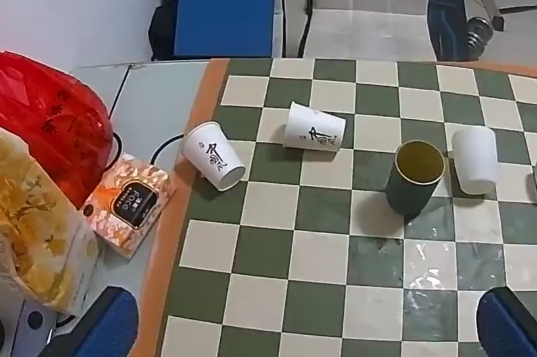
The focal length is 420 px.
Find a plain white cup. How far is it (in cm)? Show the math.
Location: (476, 158)
Endpoints: (473, 125), (473, 196)
Size in the image = 196 - 125 = 71 px
Real size ≈ 11.1 cm
Distance from the camera = focal length * real size / size in the image = 420 * 11.1 / 71 = 65.7 cm
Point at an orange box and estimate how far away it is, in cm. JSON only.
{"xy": [130, 201], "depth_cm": 57.5}
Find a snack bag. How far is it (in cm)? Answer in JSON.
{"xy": [18, 217], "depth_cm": 39.9}
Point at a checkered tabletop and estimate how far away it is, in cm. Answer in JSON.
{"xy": [370, 338], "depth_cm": 52.1}
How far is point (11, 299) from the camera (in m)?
0.530
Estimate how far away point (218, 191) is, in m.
0.646
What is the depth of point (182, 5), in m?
1.153
